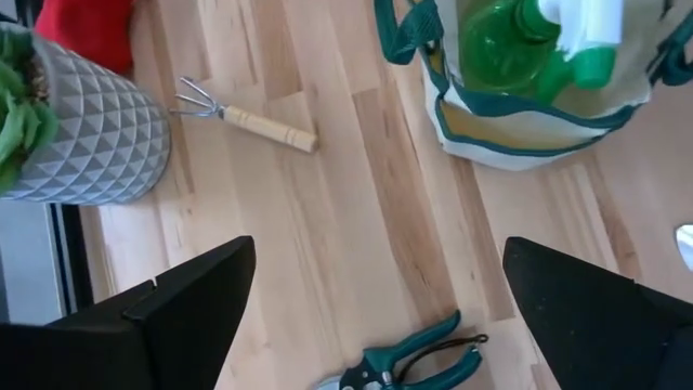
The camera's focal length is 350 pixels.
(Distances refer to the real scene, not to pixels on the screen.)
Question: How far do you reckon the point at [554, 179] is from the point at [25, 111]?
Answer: approx. 15.8 inches

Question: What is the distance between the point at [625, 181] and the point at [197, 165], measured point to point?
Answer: approx. 15.7 inches

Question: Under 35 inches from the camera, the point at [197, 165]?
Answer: yes

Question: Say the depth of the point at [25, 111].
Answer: approx. 9.0 inches

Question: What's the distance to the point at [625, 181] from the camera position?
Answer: approx. 11.5 inches

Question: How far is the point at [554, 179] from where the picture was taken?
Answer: approx. 11.9 inches

